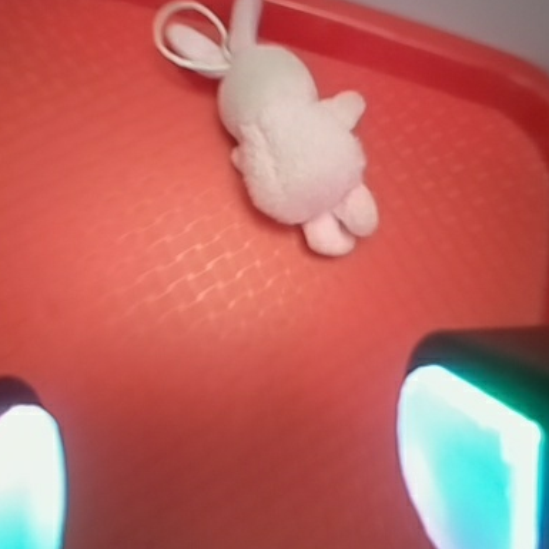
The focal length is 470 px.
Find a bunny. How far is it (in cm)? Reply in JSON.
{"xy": [297, 153], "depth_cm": 14.9}
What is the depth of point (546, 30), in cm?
17.2
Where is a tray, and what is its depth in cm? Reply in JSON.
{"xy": [24, 207], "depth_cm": 17.3}
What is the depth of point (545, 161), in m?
0.19
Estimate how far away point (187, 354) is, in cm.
16.7
